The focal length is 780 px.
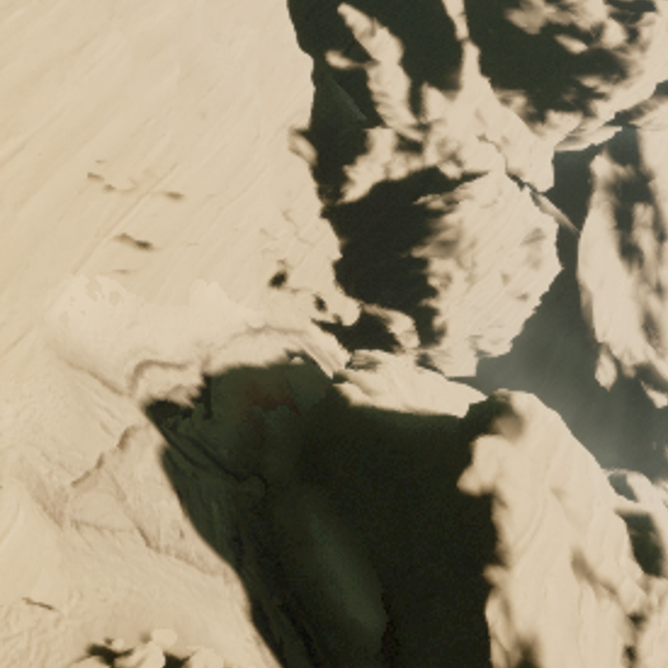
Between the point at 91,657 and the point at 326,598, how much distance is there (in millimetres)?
10193

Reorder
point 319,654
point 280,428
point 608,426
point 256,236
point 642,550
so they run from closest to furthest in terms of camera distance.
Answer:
point 319,654 < point 642,550 < point 280,428 < point 256,236 < point 608,426

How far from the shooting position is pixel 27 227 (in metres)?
28.5

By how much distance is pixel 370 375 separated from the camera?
125ft

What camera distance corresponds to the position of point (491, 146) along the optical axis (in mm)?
52866

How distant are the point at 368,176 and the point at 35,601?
115 feet

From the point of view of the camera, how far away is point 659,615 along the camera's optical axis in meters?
30.0

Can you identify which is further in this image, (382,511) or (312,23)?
(312,23)

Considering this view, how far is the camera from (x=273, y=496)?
3365 centimetres

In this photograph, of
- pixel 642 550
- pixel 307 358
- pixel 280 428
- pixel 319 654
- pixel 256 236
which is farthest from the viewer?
pixel 307 358

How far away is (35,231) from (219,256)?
1454 cm

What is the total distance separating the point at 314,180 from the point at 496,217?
12754 mm

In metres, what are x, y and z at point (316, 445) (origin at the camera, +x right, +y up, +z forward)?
(-0.51, -4.77, 35.68)

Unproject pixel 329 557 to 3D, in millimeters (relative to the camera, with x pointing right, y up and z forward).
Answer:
(57, -8246, 30711)

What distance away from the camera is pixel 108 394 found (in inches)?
1198

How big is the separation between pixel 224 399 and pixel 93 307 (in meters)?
7.64

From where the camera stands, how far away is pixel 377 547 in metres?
32.8

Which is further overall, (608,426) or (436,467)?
(608,426)

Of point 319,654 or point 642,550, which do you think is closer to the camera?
point 319,654

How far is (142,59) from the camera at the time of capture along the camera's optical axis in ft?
94.1

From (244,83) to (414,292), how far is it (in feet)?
77.9

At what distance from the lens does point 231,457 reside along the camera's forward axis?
3373 centimetres

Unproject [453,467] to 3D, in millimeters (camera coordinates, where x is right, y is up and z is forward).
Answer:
(4984, -5252, 31754)
